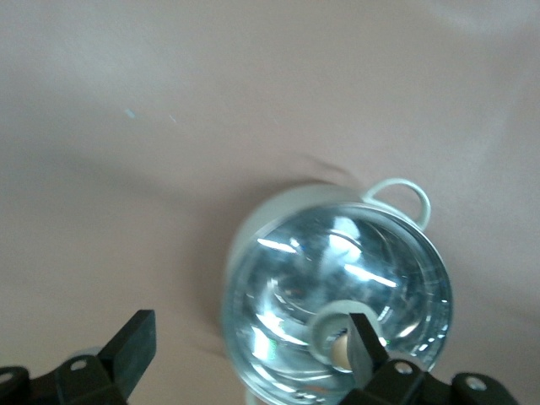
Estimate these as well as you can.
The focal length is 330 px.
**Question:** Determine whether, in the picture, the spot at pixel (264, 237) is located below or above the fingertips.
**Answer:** Above

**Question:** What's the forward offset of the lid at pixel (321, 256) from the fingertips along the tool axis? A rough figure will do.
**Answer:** 0.25 metres

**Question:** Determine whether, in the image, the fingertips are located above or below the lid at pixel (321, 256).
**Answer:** Below

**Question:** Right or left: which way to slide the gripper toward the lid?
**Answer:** Right

